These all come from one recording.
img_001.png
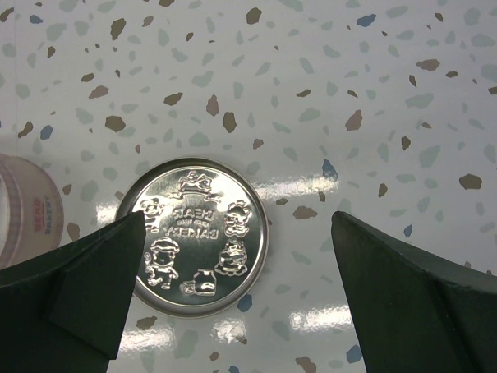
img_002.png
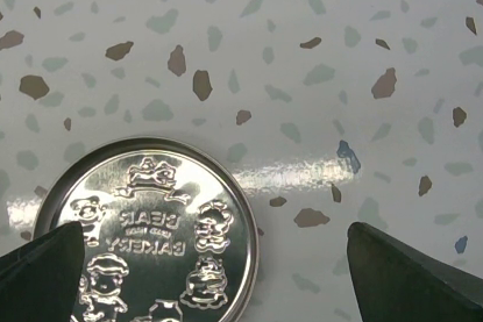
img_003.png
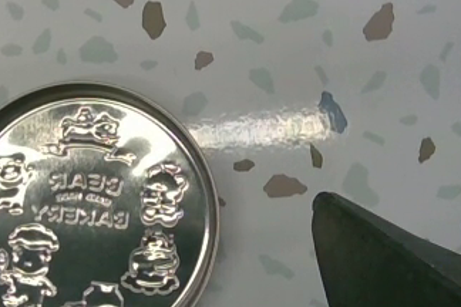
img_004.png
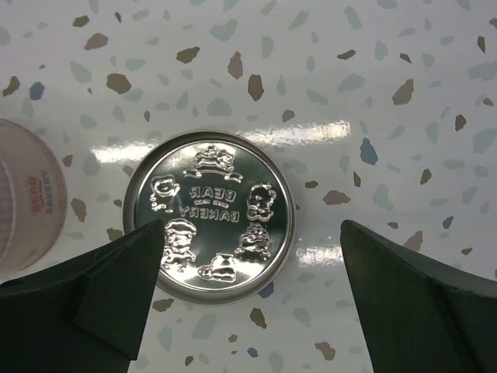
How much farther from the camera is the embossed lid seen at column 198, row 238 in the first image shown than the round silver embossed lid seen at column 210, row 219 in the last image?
3.8 centimeters.
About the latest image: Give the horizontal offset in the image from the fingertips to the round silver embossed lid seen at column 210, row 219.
3.5 centimeters to the left.
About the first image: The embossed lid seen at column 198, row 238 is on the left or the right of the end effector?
Left.
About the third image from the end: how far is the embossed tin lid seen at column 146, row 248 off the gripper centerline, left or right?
4.4 centimeters to the left.
